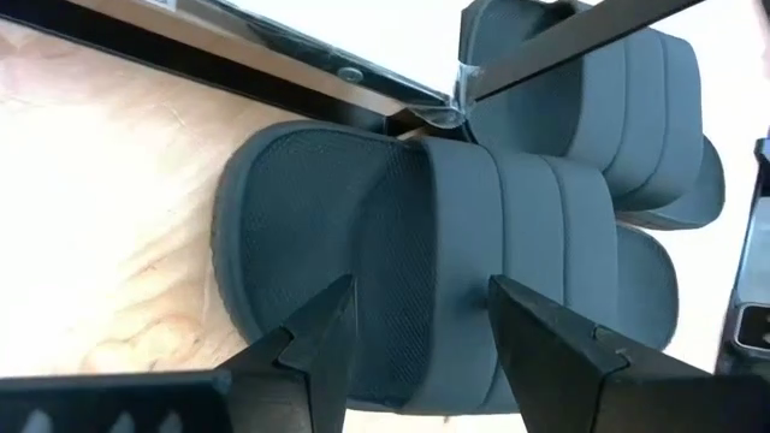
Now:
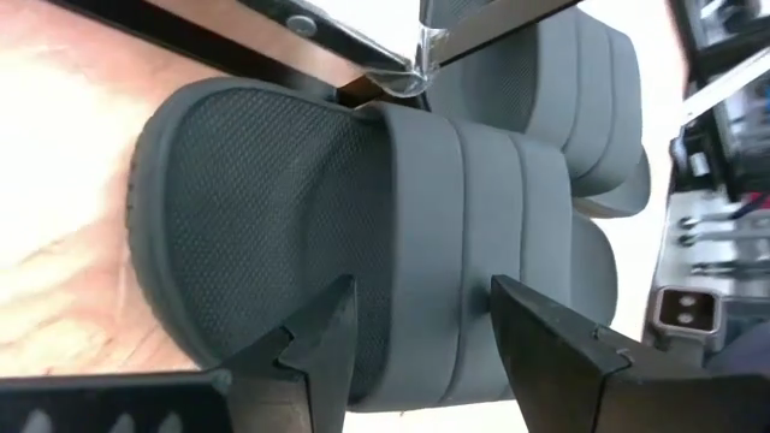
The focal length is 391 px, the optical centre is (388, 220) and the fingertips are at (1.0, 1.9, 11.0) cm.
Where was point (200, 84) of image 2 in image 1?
[270, 129]
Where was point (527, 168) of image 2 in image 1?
[566, 190]
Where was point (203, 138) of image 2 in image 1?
[272, 174]
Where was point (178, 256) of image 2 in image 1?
[250, 274]
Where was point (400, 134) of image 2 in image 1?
[438, 164]
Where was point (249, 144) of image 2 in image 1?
[310, 177]
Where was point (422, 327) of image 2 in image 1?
[463, 336]
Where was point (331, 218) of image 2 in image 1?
[381, 237]
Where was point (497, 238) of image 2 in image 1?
[535, 257]
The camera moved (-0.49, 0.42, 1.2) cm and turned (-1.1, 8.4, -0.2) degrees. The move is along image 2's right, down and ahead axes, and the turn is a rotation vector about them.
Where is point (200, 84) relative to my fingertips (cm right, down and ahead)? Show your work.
Match in image 1: (270, 129)
Lens distortion: small
Corrected for the turn = (270, 129) rotated by (1.1, -8.4, 0.2) degrees = (204, 115)
Disparity in y = 115 - 84 = 31 px
Pixels from centre = 115 - 220 = -105 px
Depth = (focal length * move down - pixels from centre * move ahead) / disparity = (391 * 0.42 - (-105) * 1.2) / 31 = (164.22 - (-126)) / 31 = 290.22 / 31 = 9.4 cm
Right of the camera = (x - centre x) * depth / focal length = (200 - 388) * 9.4 / 391 = -4.5 cm
Down from the camera = (y - centre y) * depth / focal length = (84 - 220) * 9.4 / 391 = -3.3 cm
Offset = (right, down, depth) - fingertips = (-4.5, -3.3, 9.4) - (1.0, 1.9, 11.0) = (-5.5, -5.2, -1.6) cm
Between the fingers? no
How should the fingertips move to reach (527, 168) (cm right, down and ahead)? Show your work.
Match in image 1: (566, 190)
Lens distortion: small
Corrected for the turn = (566, 190) rotated by (1.1, -8.4, 0.2) degrees = (501, 185)
Disparity in x = 501 - 527 = -26 px
Pixels from centre = 501 - 388 = 113 px
Depth = (focal length * move right - pixels from centre * move ahead) / disparity = (391 * (-0.49) - 113 * 1.2) / (-26) = (-191.59 - 135.6) / (-26) = -327.19 / (-26) = 12.6 cm
Right of the camera = (x - centre x) * depth / focal length = (527 - 388) * 12.6 / 391 = 4.5 cm
Down from the camera = (y - centre y) * depth / focal length = (168 - 220) * 12.6 / 391 = -1.7 cm
Offset = (right, down, depth) - fingertips = (4.5, -1.7, 12.6) - (1.0, 1.9, 11.0) = (3.5, -3.6, 1.6) cm
Between the fingers? no
